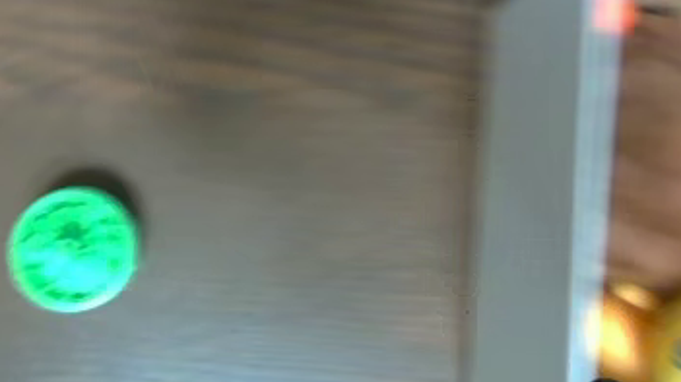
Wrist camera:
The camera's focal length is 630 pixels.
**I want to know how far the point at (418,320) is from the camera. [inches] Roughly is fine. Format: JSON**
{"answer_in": 12}

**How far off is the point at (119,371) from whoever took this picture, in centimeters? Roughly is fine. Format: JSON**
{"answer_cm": 28}

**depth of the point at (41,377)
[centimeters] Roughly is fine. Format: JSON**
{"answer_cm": 27}

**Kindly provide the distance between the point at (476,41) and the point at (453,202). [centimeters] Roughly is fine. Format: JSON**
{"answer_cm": 8}

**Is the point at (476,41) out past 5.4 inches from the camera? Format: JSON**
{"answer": true}

